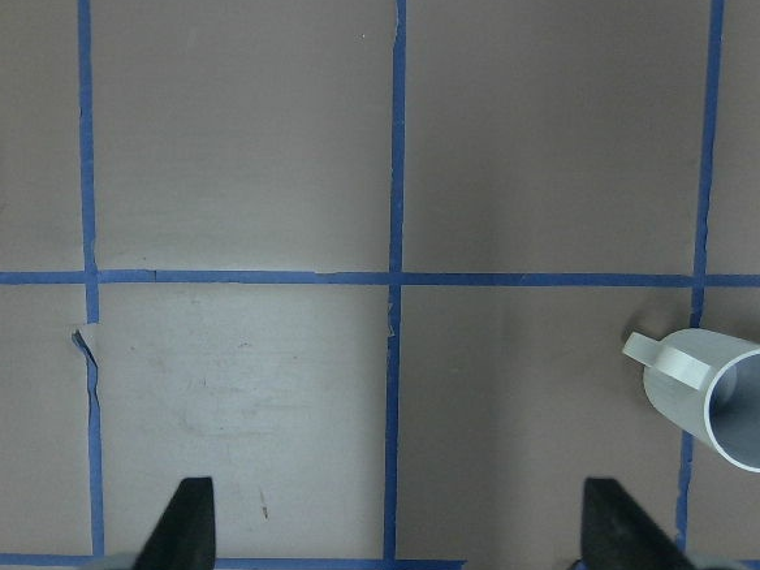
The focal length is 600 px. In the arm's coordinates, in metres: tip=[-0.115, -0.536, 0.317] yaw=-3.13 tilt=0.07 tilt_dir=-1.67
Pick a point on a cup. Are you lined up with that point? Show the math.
Cup: pixel (700, 371)
Spot straight below the gripper: (363, 329)
Gap right in the picture ≈ 0.220 m
Gap up in the picture ≈ -0.022 m
Picture right, in the arm's axes = (cos(yaw), sin(yaw)) = (cos(-3.13), sin(-3.13)) = (-1.000, -0.012)
Picture up, in the arm's axes = (-sin(yaw), cos(yaw)) = (0.012, -1.000)
Move = gap right × picture right + gap up × picture up = 0.220 × (-1.000, -0.012) + (-0.022) × (0.012, -1.000) = (-0.220, 0.019) m
New position = tip + move = (-0.115, -0.536) + (-0.220, 0.019) = (-0.335, -0.517) m
Length of the move = √((-0.220)² + 0.019²) = 0.221 m
Lined up (within 0.02 m)? 0.221 ≥ 0.02, so no
